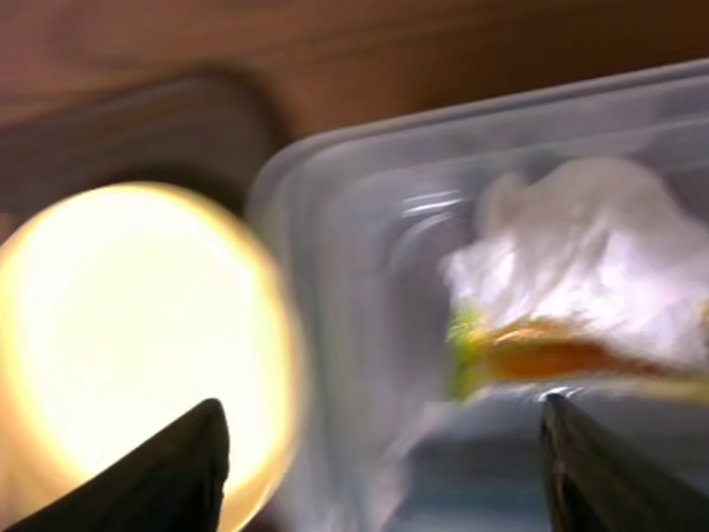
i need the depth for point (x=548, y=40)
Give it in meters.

About 0.203 m.

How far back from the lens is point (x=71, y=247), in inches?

About 10.0 in.

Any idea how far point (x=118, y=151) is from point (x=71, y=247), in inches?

About 2.2 in.

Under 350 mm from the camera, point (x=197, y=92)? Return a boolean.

True

